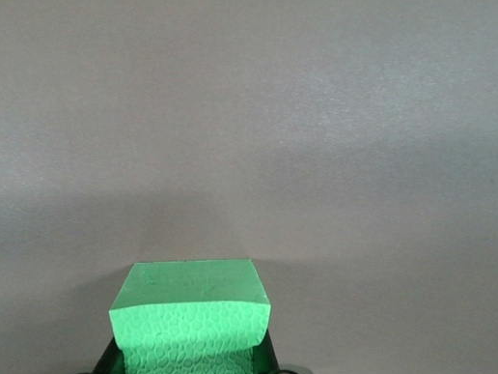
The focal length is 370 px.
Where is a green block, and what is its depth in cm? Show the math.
Position in the image: (189, 319)
Edges: (121, 349), (251, 349)
Size in the image = 251 - 121 = 130 px
Real size ≈ 4.8 cm
Depth = focal length · real size / size in the image = 370 · 4.8 / 130 = 13.7 cm
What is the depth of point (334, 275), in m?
0.20
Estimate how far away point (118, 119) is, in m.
0.18
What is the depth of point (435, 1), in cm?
18.3
